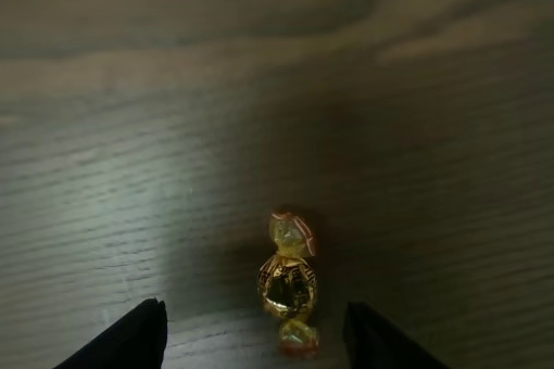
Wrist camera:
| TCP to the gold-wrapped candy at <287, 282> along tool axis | 24 mm |
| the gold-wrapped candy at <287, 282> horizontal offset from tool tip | Right by 9 mm |
